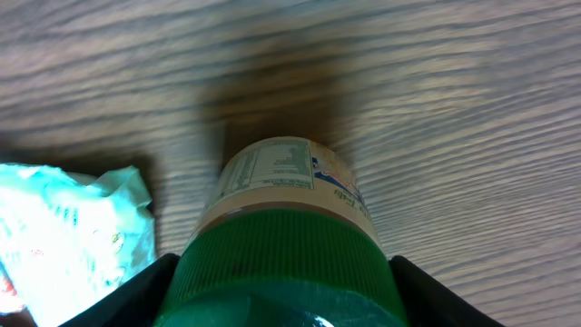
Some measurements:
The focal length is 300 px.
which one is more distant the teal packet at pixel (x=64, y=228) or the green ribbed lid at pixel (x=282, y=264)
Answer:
The teal packet
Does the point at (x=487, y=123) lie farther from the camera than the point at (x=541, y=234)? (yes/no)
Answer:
No
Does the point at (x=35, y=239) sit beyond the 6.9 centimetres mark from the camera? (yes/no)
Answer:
Yes
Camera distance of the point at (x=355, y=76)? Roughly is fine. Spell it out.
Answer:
Twelve centimetres
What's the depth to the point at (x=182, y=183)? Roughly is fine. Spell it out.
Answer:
Fourteen centimetres
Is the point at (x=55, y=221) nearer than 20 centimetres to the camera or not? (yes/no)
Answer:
Yes
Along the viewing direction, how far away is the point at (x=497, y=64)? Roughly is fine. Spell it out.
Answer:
Twelve centimetres
